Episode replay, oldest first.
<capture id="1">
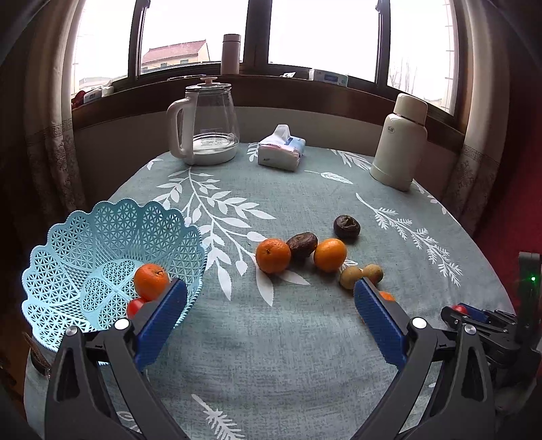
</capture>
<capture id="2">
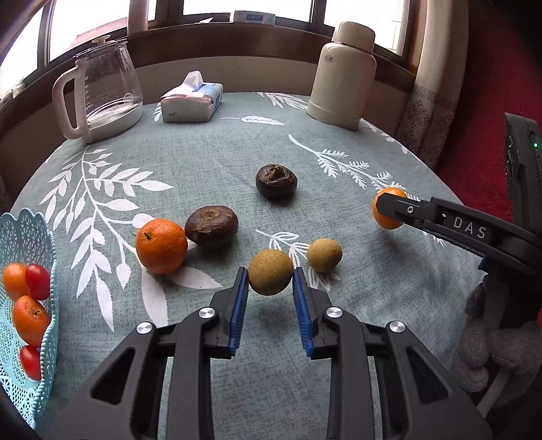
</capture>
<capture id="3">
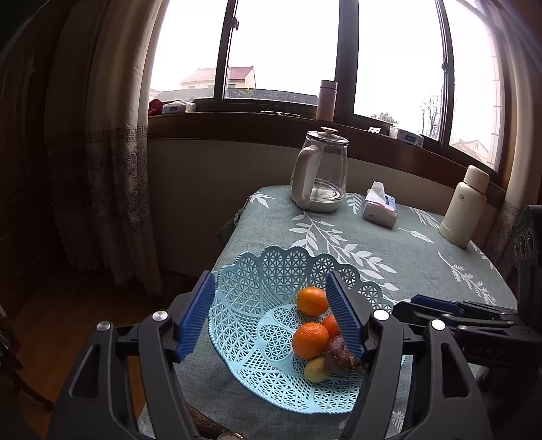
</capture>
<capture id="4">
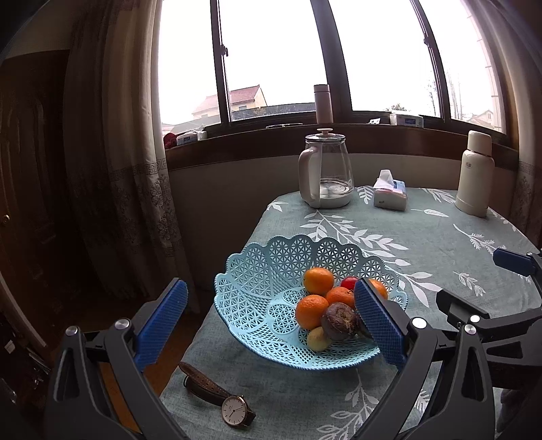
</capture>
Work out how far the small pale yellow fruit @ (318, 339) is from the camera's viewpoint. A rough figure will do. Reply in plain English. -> The small pale yellow fruit @ (318, 339) sits 18 centimeters from the camera.
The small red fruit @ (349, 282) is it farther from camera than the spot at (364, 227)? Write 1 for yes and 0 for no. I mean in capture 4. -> 0
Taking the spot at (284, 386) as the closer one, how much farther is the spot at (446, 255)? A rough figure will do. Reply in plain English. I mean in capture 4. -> From the viewpoint, the spot at (446, 255) is farther than the spot at (284, 386) by approximately 13 centimeters.
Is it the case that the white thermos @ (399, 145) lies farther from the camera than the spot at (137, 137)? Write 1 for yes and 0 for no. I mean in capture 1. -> 0
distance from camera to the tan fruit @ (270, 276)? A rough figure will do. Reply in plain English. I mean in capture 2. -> The distance between the lens and the tan fruit @ (270, 276) is 11 centimeters.
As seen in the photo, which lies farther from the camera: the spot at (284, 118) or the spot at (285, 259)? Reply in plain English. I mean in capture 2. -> Seen from the camera, of the spot at (284, 118) and the spot at (285, 259) the further one is the spot at (284, 118).
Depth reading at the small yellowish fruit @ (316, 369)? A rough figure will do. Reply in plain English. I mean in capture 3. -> The distance between the lens and the small yellowish fruit @ (316, 369) is 16 centimeters.
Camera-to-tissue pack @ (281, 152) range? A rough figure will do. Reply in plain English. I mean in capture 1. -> Measured from the camera, the tissue pack @ (281, 152) is 45 centimeters away.
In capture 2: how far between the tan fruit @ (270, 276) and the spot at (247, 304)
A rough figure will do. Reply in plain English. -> The estimated distance from the spot at (247, 304) to the tan fruit @ (270, 276) is 4 centimeters.
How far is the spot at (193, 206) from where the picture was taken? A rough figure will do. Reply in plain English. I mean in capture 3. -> The estimated depth of the spot at (193, 206) from the camera is 90 centimeters.
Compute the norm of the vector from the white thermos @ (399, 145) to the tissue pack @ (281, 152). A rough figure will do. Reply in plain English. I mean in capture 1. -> Going straight from the white thermos @ (399, 145) to the tissue pack @ (281, 152) covers 29 centimeters.
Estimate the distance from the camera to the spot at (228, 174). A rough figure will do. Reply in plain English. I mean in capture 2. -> The spot at (228, 174) sits 23 centimeters from the camera.
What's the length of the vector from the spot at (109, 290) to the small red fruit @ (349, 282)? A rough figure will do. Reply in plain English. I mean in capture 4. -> The vector from the spot at (109, 290) to the small red fruit @ (349, 282) has a length of 166 centimeters.
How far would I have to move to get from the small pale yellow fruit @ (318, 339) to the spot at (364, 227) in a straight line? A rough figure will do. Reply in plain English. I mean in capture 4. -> The distance of the small pale yellow fruit @ (318, 339) from the spot at (364, 227) is about 30 centimeters.
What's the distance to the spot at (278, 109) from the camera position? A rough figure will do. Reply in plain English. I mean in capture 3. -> The estimated depth of the spot at (278, 109) from the camera is 78 centimeters.
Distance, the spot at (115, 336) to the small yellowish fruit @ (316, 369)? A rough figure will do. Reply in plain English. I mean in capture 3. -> A string stretched from the spot at (115, 336) to the small yellowish fruit @ (316, 369) would measure 17 centimeters.
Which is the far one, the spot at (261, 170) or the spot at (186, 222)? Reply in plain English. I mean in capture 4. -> Between the spot at (186, 222) and the spot at (261, 170), the one that lies farther from the camera is the spot at (186, 222).
